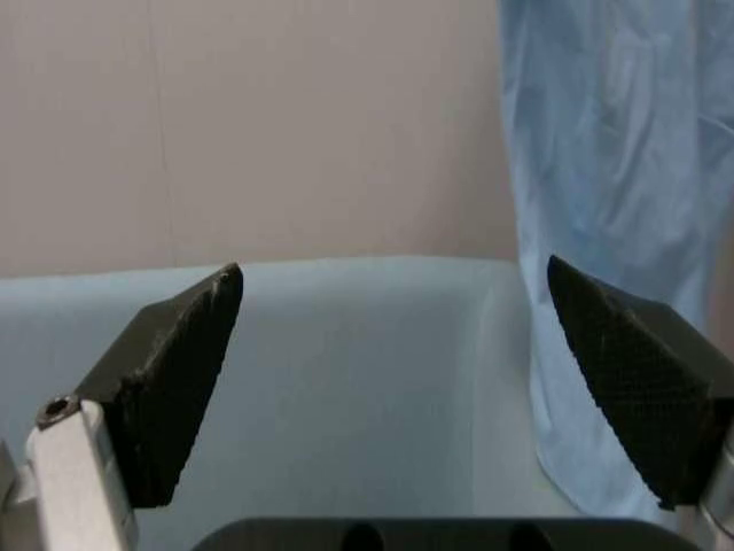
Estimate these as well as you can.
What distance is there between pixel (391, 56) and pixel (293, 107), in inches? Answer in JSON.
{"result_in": 7.4}
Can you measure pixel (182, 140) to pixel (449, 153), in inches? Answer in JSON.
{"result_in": 19.5}
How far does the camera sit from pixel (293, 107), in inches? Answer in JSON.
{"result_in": 26.7}
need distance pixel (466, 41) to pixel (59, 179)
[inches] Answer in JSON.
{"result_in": 31.2}
